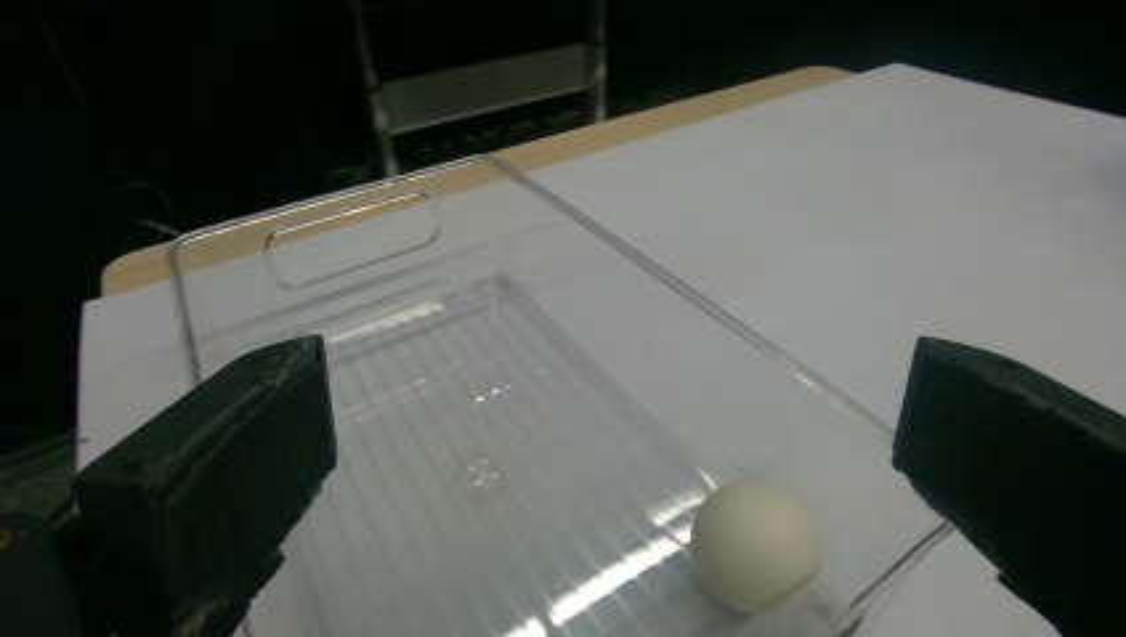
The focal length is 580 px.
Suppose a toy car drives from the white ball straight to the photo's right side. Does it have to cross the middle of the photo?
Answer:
no
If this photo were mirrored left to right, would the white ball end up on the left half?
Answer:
yes
